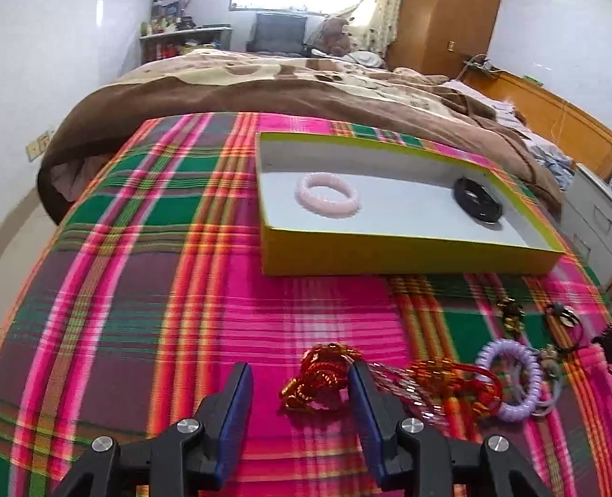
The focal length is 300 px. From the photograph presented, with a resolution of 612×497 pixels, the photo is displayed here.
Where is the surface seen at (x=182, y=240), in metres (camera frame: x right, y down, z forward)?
(-0.080, -0.007, 0.181)

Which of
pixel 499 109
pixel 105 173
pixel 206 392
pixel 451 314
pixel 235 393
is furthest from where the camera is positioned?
pixel 499 109

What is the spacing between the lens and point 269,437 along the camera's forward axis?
10.2 cm

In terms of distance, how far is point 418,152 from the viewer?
292 millimetres

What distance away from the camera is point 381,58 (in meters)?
2.373

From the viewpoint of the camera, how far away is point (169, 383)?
0.367 ft

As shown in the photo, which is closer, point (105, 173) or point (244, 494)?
point (244, 494)

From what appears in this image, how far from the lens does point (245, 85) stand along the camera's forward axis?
2.283 ft

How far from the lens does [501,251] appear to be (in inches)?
7.24

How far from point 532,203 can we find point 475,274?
0.943 ft

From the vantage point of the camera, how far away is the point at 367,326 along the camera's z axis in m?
0.152

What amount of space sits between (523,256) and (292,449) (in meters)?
0.221

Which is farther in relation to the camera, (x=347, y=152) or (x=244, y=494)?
(x=347, y=152)

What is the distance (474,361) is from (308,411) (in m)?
0.103

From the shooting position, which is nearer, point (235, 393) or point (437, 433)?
point (437, 433)

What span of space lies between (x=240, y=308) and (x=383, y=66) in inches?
112.36

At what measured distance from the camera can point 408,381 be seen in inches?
4.83

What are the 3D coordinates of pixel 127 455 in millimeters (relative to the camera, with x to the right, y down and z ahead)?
(-51, 55, 56)

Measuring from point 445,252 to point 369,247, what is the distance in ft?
0.181

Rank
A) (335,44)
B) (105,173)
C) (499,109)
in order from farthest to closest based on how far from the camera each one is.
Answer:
(335,44) → (499,109) → (105,173)

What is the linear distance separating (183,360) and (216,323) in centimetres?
2.6

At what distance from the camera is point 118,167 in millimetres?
243

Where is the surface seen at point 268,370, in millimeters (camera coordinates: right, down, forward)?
(-17, 55, 126)
